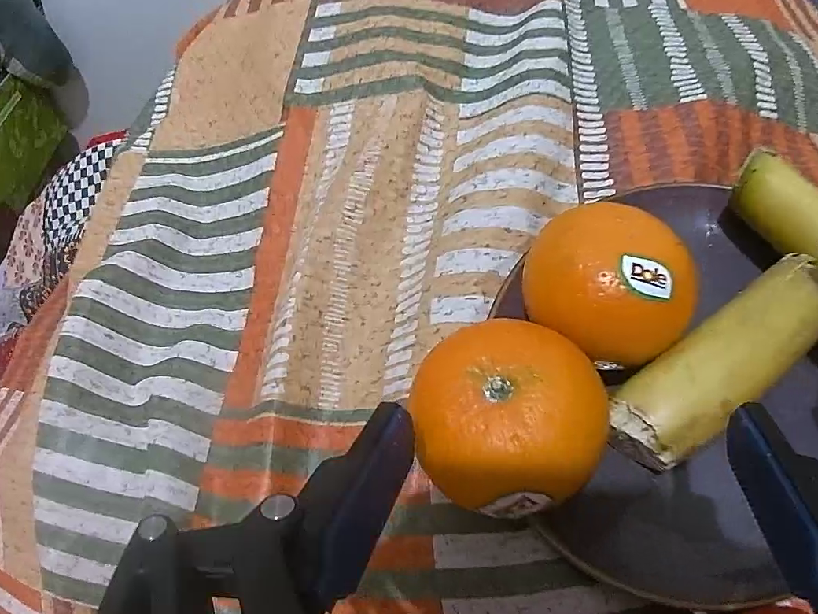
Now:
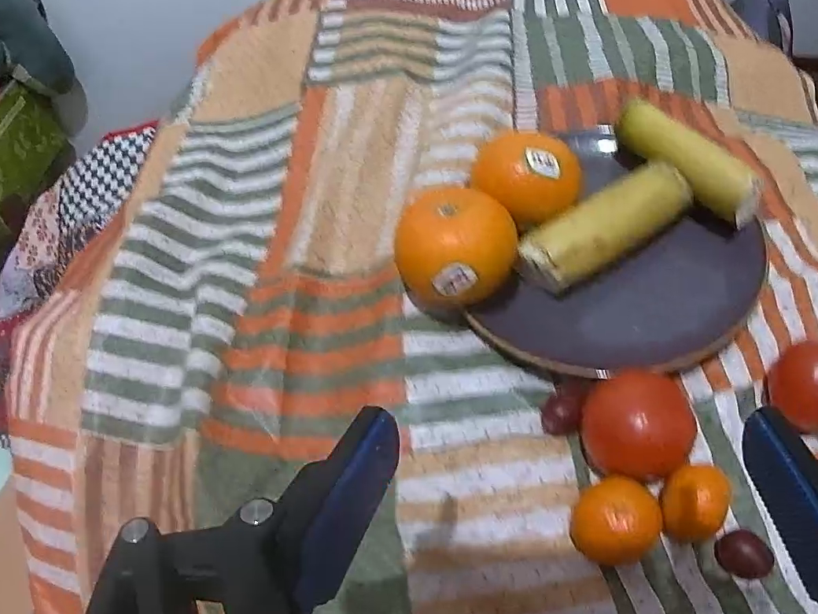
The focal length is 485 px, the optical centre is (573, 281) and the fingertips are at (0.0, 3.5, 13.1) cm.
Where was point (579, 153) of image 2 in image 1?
[688, 242]
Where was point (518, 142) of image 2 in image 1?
[603, 230]
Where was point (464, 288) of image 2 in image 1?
[528, 511]
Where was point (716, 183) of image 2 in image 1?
out of view
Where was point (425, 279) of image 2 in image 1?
[470, 503]
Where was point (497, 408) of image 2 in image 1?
out of view
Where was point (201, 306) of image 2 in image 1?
[153, 449]
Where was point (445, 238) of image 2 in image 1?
[497, 439]
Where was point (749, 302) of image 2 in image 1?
out of view
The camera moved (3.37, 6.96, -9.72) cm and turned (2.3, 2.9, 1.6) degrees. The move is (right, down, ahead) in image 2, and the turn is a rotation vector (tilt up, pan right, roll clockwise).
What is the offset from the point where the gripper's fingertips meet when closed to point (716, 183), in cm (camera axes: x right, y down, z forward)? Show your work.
Match in image 1: out of view, so can't triangulate
Depth by eye ≈ 27.5 cm
Right of the camera ≈ 8.5 cm
Down from the camera ≈ -5.8 cm
From the fingertips = (right, down, depth) - fingertips = (8.5, -5.8, 27.5) - (0.0, 3.5, 13.1) = (8.5, -9.3, 14.4) cm
If I closed now, would that point be between the fingertips? no
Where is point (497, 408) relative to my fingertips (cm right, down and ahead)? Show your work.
Match in image 1: out of view, so can't triangulate
Depth by eye ≈ 22.7 cm
Right of the camera ≈ -3.7 cm
Down from the camera ≈ 6.2 cm
From the fingertips = (right, down, depth) - fingertips = (-3.7, 6.2, 22.7) - (0.0, 3.5, 13.1) = (-3.7, 2.7, 9.6) cm
If I closed now, would that point be between the fingertips? no
